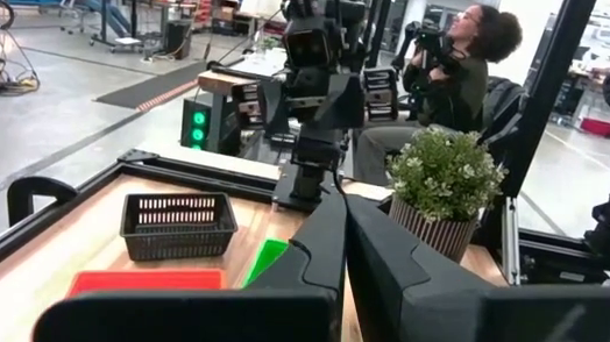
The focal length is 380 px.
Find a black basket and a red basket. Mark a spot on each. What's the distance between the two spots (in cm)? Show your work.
Black basket: at (168, 237), depth ≈ 52.4 cm
Red basket: at (184, 278), depth ≈ 43.4 cm
Offset in the image plane ≈ 6.0 cm
Depth offset = 52.4 - 43.4 = 9.0 cm
Total distance = √(offset in the image plane² + depth offset²) = √(6.0² + 9.0²) = 10.8 cm
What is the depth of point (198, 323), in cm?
3.4
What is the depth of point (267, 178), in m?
0.810
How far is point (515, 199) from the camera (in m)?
0.700
